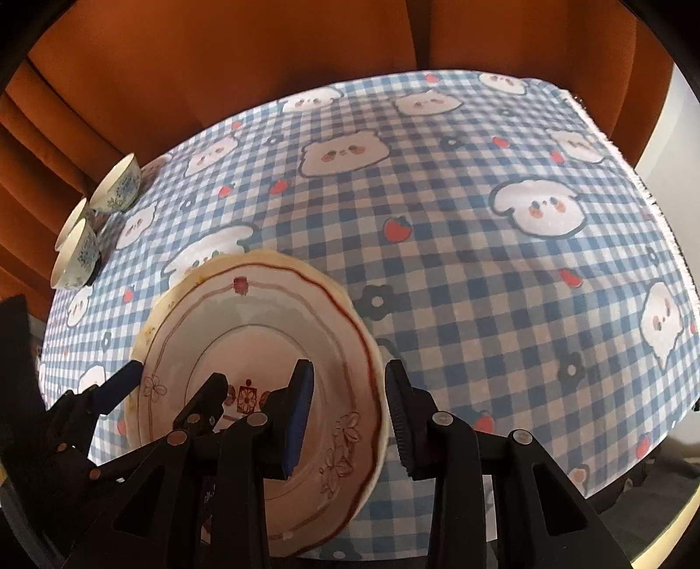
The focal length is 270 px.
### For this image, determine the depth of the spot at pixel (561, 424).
I'd estimate 13.0cm.

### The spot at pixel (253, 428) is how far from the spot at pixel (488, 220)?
Looks like 22.5cm.

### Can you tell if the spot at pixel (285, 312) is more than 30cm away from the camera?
nope

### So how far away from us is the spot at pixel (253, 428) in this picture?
Its depth is about 7.1cm.

